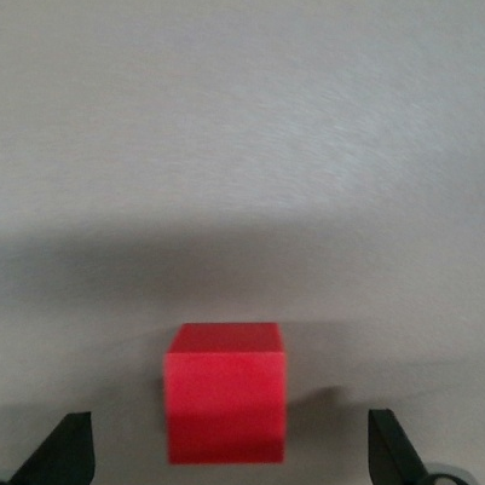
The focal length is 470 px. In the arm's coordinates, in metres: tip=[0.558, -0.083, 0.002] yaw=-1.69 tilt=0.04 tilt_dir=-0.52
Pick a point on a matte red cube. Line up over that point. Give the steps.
Matte red cube: pixel (225, 368)
Spot straight below the gripper: (230, 419)
Error right in the picture ≈ 0.000 m
Error up in the picture ≈ 0.027 m
Picture right, in the arm's axes = (cos(yaw), sin(yaw)) = (cos(-1.69), sin(-1.69)) = (-0.119, -0.993)
Picture up, in the arm's axes = (-sin(yaw), cos(yaw)) = (0.993, -0.119)
Move = error right · picture right + error up · picture up = 0.000 · (-0.119, -0.993) + 0.027 · (0.993, -0.119) = (0.027, -0.003) m
Goal = tip + move = (0.558, -0.083) + (0.027, -0.003) = (0.585, -0.086) m
Length of the move = √(0.027² + (-0.003)²) = 0.027 m
Lined up already (within 0.02 m)? 0.027 ≥ 0.02, so no
